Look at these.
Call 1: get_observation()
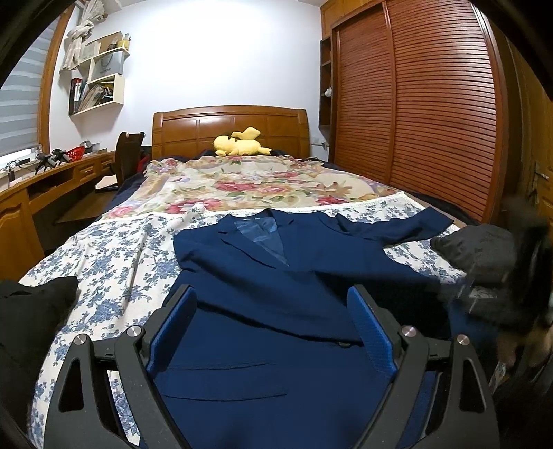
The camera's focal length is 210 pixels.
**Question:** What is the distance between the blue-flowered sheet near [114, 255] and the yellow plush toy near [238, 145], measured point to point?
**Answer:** Between the blue-flowered sheet near [114, 255] and the yellow plush toy near [238, 145], the distance is 1.35 metres.

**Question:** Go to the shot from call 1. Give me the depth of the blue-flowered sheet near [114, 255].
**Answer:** The distance between the lens and the blue-flowered sheet near [114, 255] is 0.39 metres.

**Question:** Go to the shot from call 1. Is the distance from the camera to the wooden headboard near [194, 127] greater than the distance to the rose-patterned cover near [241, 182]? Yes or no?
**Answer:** Yes.

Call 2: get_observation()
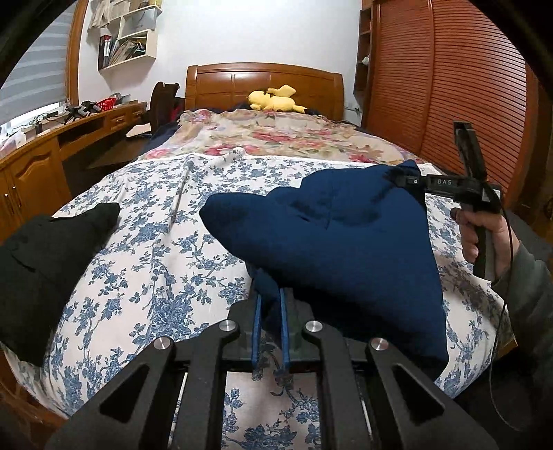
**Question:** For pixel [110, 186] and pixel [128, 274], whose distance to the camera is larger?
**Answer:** Depth comparison of pixel [110, 186] and pixel [128, 274]: the farther is pixel [110, 186].

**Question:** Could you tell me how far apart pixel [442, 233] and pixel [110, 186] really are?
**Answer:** Pixel [442, 233] and pixel [110, 186] are 0.87 metres apart.

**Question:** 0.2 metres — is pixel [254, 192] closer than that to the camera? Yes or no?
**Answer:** No.

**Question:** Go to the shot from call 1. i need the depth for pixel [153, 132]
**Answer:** The camera is separated from pixel [153, 132] by 1.45 metres.

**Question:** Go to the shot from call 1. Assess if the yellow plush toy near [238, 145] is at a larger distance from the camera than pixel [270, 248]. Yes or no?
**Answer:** Yes.

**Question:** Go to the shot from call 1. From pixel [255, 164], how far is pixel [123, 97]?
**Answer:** Taking depth into account, pixel [255, 164] and pixel [123, 97] are 1.40 metres apart.

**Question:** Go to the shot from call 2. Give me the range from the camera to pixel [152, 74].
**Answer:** From where the picture was taken, pixel [152, 74] is about 1.28 metres away.

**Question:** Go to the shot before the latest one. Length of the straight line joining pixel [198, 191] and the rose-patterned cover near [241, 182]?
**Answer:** The distance from pixel [198, 191] to the rose-patterned cover near [241, 182] is 0.25 metres.

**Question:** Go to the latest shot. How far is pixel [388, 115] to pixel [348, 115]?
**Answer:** The segment joining pixel [388, 115] and pixel [348, 115] has a length of 0.65 metres.

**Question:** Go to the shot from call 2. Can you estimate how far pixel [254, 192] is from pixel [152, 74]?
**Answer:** The real-world distance between pixel [152, 74] and pixel [254, 192] is approximately 1.85 metres.

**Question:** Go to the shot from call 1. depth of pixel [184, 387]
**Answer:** Pixel [184, 387] is at a depth of 0.17 metres.

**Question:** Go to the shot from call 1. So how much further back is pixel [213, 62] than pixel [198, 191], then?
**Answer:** Pixel [213, 62] sits deeper in the scene than pixel [198, 191], by 0.50 metres.

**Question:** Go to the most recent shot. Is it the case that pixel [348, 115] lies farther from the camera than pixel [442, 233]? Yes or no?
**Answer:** Yes.

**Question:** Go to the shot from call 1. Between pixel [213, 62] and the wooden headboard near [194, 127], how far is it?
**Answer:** As the crow flies, the wooden headboard near [194, 127] to pixel [213, 62] is 0.66 metres.

